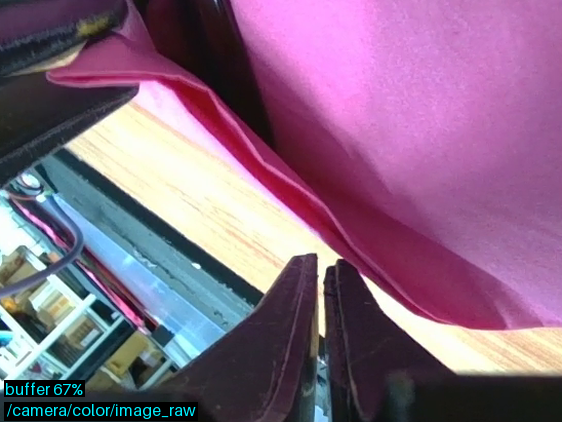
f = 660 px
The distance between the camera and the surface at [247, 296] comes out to 369 mm.
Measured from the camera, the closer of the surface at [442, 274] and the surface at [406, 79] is the surface at [406, 79].
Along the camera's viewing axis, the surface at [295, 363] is 90 mm out.
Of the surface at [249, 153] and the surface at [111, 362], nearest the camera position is the surface at [249, 153].
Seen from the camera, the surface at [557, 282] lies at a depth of 117 mm.
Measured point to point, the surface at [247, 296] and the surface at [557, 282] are 263 mm apart.
